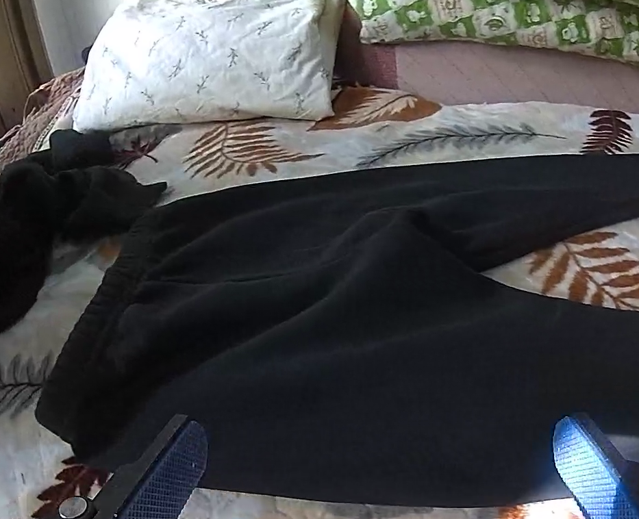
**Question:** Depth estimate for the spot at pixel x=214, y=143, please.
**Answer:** 54 centimeters

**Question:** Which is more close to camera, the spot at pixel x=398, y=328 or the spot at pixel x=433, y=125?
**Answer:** The spot at pixel x=398, y=328

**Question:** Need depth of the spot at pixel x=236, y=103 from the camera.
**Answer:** 53 centimeters

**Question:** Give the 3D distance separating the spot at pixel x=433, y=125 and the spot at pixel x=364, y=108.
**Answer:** 11 centimeters

